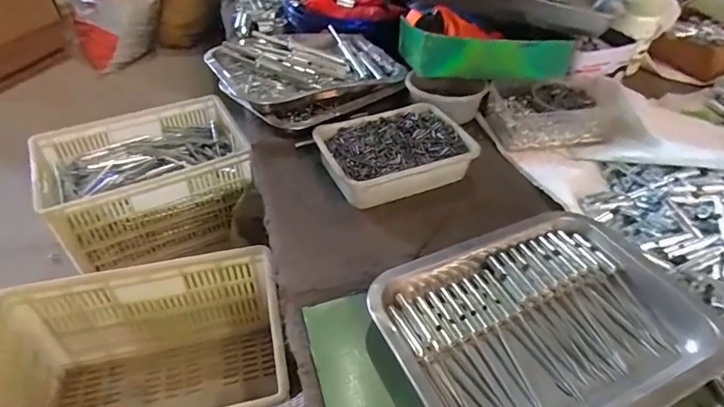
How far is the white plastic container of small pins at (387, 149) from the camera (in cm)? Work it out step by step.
Opposite edges: (328, 172), (467, 132)
Actual span ≈ 17.8 cm
Span in the image = sqrt((467 - 328)^2 + (172 - 132)^2) = 145 px
Focal length ≈ 450 px
Distance from the camera = focal length * actual span / span in the image = 450 * 17.8 / 145 = 55.2 cm
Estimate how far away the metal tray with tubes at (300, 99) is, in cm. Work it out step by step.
Opposite edges: (212, 72), (407, 72)
Actual span ≈ 29.4 cm
Span in the image = 407 - 212 = 195 px
Distance from the camera = focal length * actual span / span in the image = 450 * 29.4 / 195 = 67.8 cm
